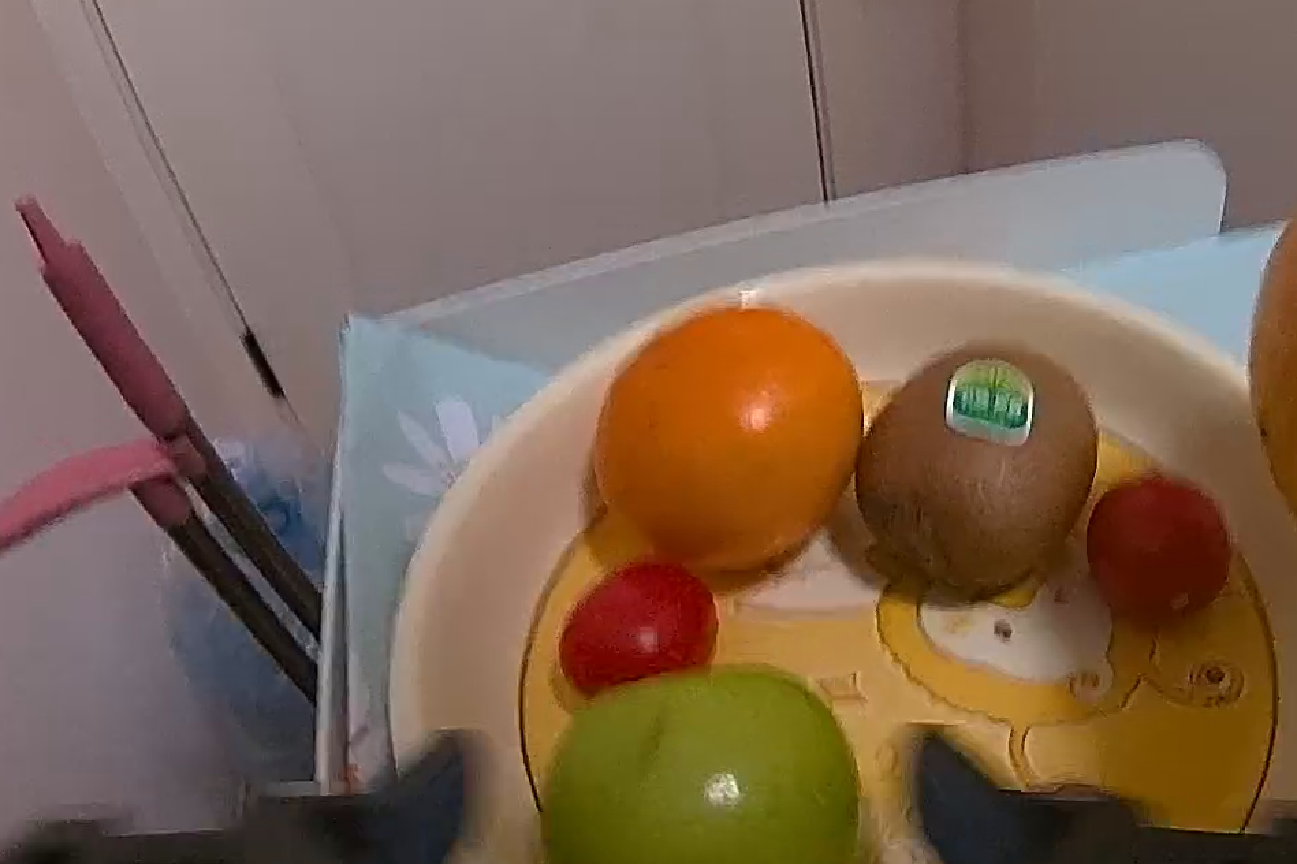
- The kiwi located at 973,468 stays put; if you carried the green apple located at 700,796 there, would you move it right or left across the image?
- right
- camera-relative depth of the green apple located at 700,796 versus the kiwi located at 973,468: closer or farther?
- closer
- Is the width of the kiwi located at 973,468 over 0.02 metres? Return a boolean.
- true
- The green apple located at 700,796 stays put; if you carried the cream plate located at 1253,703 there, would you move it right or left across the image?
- left
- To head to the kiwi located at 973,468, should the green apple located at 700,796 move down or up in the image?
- up
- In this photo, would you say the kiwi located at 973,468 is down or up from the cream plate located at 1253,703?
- up
